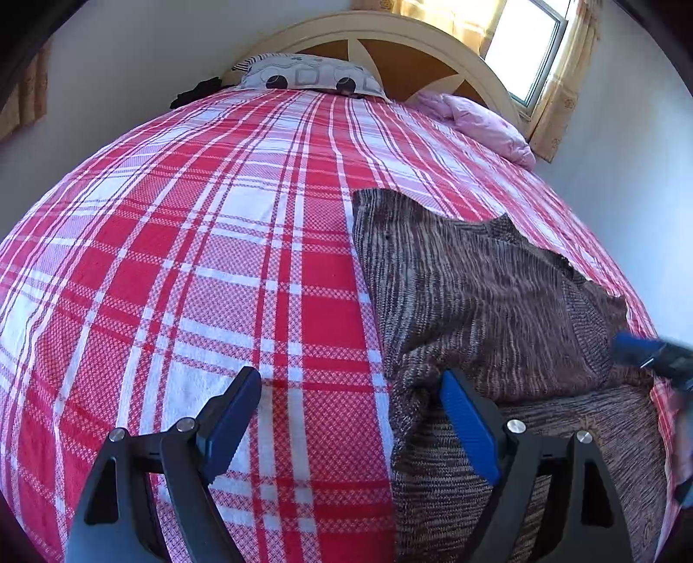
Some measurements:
1. What's the distance from my viewpoint to the brown knit sweater at (485, 299)? In millimetres, please.
149
2. Depth estimate for the spot at pixel (494, 456), please. In millimetres, please.
59
3. depth of the spot at pixel (378, 173)
In millimetres, please.
277
4. Estimate the distance between the camera and the spot at pixel (535, 184). In millimetres, please.
747
5. Estimate depth: the spot at pixel (237, 92). In millimetres, please.
558
6. Is the spot at pixel (168, 312) further back in the scene than the spot at pixel (357, 247)? Reply YES or NO.
NO
7. depth from camera for the spot at pixel (327, 68)
In millimetres, please.
693
